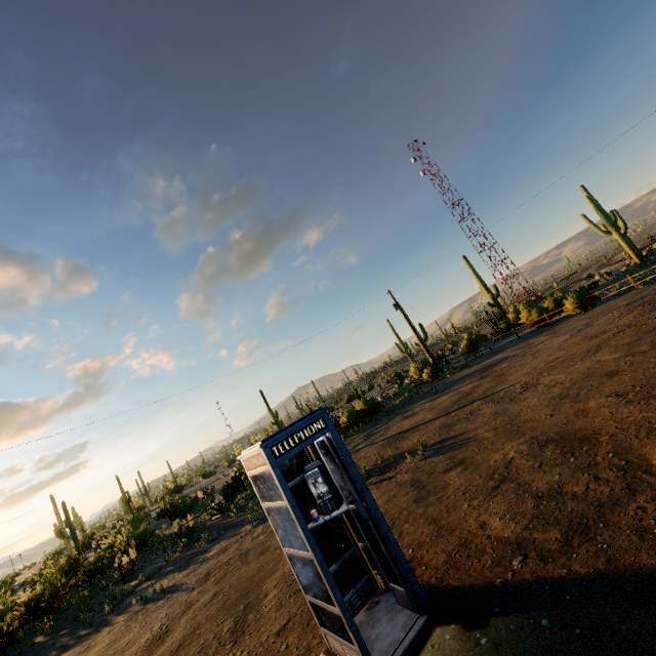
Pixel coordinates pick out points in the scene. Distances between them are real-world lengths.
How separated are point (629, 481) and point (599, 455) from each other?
0.94 metres

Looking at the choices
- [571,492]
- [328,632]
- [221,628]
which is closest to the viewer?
[328,632]

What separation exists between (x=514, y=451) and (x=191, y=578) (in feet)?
33.4

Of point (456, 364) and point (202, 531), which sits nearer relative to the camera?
point (202, 531)

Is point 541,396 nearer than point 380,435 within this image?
Yes

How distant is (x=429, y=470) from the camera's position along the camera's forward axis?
8.30m

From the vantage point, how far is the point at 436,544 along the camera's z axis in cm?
516

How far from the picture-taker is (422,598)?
12.6ft

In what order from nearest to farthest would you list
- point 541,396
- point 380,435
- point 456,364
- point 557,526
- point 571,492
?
point 557,526 < point 571,492 < point 541,396 < point 380,435 < point 456,364

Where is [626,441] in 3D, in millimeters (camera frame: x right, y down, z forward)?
(4629, 1755, 5082)

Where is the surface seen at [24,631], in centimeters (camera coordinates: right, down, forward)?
(-1374, 1374, 1483)

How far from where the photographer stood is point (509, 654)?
2977 mm

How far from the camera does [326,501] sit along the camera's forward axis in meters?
4.50

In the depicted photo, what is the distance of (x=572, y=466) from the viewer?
5.20 metres

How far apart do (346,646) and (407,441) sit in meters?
9.31

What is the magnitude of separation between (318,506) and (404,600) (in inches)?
57.5

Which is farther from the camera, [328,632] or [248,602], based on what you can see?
[248,602]

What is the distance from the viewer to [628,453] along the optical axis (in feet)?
15.8

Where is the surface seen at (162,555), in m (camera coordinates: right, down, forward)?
(-8.11, 11.13, 16.08)

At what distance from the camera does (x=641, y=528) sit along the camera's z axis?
3.50 m

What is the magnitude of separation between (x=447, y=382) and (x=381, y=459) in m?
12.3

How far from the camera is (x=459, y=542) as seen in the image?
4898 mm

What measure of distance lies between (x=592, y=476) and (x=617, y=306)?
15.5m
